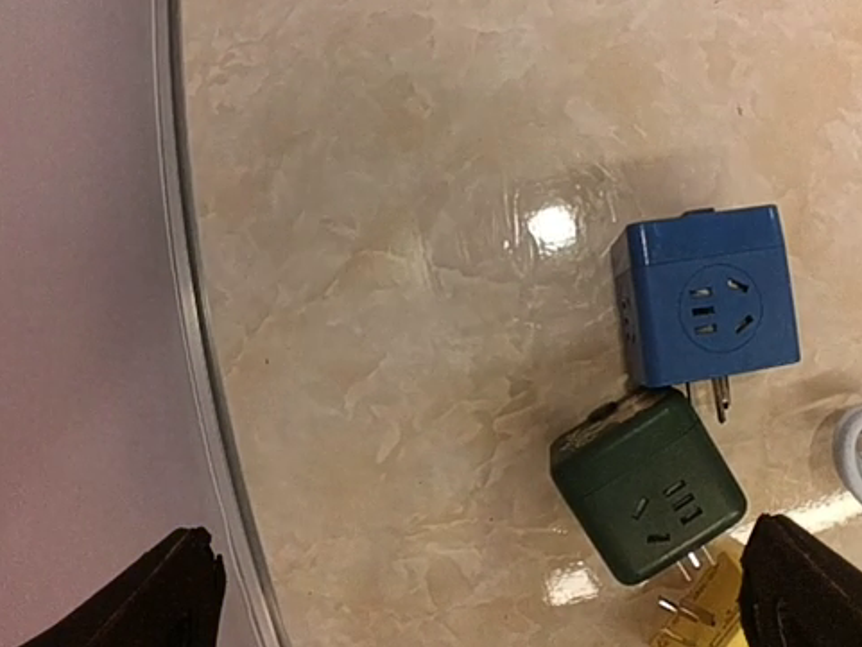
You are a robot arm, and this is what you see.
Query: is it lined up with the blue cube at column 703, row 276 within 5 cm or not
A. Yes
B. No
Result: B.
Query: How much left-right adjustment before the fingers are lined up with the dark green cube adapter at column 642, row 475?
A. 5.9 cm to the left
B. 5.9 cm to the right
Result: B.
Query: Is the blue cube at column 703, row 276 still farther away than 7 cm along the line the tool tip is pointing?
A. No
B. Yes
Result: B.
Query: tcp to the dark green cube adapter at column 642, row 475 along the approach axis, how far
A. 5.3 cm
B. 9.0 cm
Result: B.
